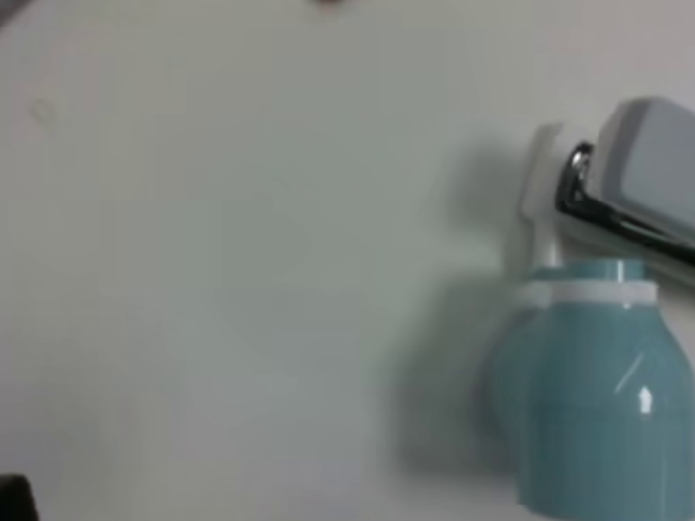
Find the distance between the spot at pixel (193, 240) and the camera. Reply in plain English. The spot at pixel (193, 240) is at a depth of 13.3 in.
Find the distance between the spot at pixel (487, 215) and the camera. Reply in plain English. The spot at pixel (487, 215) is at a depth of 13.5 in.
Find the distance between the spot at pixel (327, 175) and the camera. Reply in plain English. The spot at pixel (327, 175) is at a depth of 13.4 in.
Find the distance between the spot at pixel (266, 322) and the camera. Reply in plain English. The spot at pixel (266, 322) is at a depth of 13.2 in.
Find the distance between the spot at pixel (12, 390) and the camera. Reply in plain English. The spot at pixel (12, 390) is at a depth of 13.0 in.
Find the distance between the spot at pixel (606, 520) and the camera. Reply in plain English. The spot at pixel (606, 520) is at a depth of 9.7 in.
